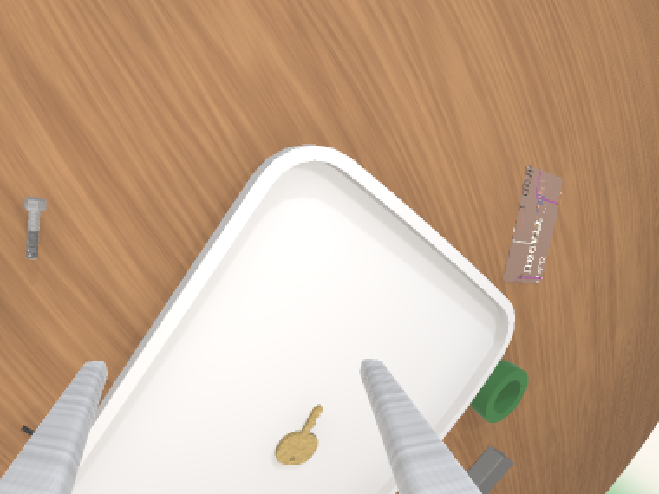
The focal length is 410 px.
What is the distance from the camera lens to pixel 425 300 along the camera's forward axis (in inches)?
10.22

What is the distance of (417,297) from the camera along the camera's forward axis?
25.6 centimetres

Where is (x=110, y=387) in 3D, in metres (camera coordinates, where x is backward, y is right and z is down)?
(-0.191, -0.114, 0.079)

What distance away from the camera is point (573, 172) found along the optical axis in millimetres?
310

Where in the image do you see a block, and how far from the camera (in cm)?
(489, 470), 33.8 cm

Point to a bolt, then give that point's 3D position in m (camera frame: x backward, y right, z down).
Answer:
(33, 224), at (-0.149, -0.131, -0.008)

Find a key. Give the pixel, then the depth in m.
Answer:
(299,442), 0.244 m

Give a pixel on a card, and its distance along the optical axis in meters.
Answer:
[533, 226], 0.296 meters

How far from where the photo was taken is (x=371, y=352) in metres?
0.252

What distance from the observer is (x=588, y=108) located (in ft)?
1.007

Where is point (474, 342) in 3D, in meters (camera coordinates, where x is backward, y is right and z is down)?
(-0.293, 0.110, 0.072)

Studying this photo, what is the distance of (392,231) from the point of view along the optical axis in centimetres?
23.5

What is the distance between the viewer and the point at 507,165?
10.62 inches

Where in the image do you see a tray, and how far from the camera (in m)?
(273, 366), 0.224 m

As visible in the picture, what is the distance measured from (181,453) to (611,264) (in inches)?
17.20

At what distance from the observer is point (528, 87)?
265 mm
